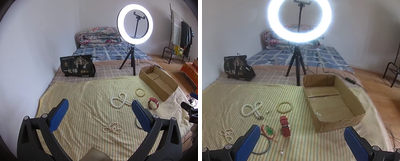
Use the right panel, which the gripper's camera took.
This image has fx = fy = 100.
Not the pixel distance, the real one: how far is the cardboard box @ column 333, row 106 from the spot at column 303, row 30?
(a) 68.7 centimeters
(b) 102.3 centimeters
(c) 46.2 centimeters
(b) 102.3 centimeters
Which has more distance from the camera: the red watch @ column 284, row 126 or the cardboard box @ column 333, row 106?
(a) the cardboard box
(b) the red watch
(a) the cardboard box
camera-to-spot at column 338, row 88 minus camera-to-spot at column 270, row 12?
(a) 5.8 centimeters
(b) 20.2 centimeters
(c) 10.8 centimeters
(c) 10.8 centimeters
